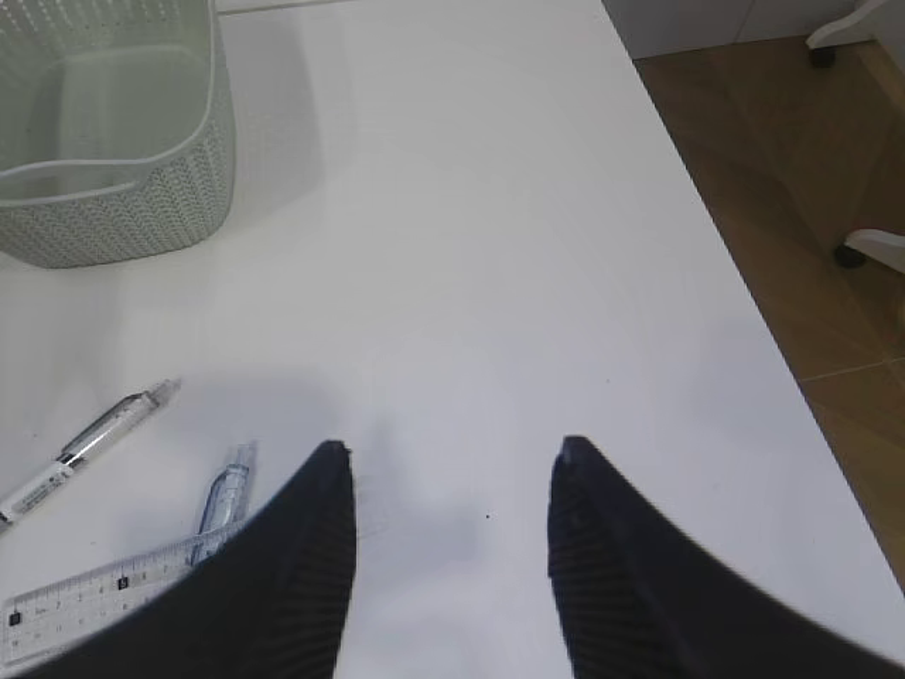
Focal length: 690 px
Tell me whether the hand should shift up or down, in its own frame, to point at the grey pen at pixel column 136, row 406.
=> down
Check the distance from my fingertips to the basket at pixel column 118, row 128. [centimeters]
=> 42.6
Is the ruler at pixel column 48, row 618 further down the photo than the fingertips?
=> Yep.
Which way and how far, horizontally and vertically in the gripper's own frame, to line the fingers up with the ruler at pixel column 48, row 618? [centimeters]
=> left: 17.8, down: 18.3
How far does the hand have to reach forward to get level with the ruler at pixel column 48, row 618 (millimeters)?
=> 135
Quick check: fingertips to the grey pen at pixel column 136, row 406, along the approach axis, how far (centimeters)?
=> 21.1
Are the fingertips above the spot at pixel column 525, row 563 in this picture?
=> Yep.
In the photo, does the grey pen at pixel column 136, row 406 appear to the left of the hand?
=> Yep.
